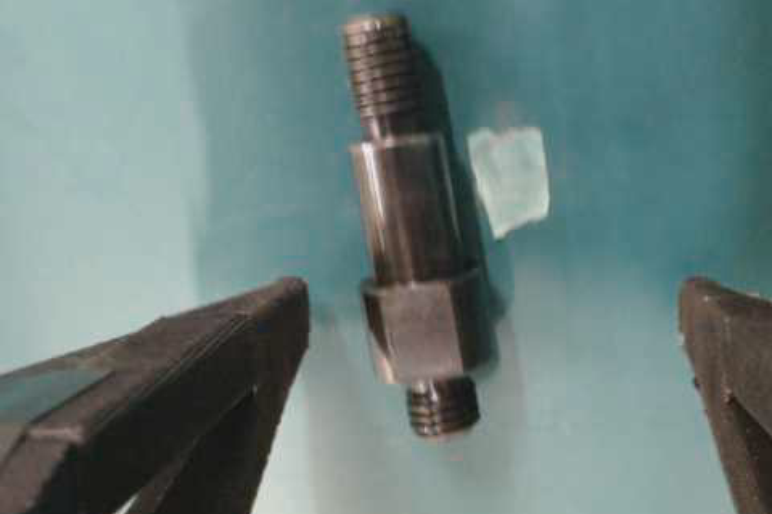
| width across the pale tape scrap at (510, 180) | 0.011 m |
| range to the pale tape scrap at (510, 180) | 0.153 m |
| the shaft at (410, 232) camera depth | 0.144 m |
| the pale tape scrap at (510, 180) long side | 0.015 m |
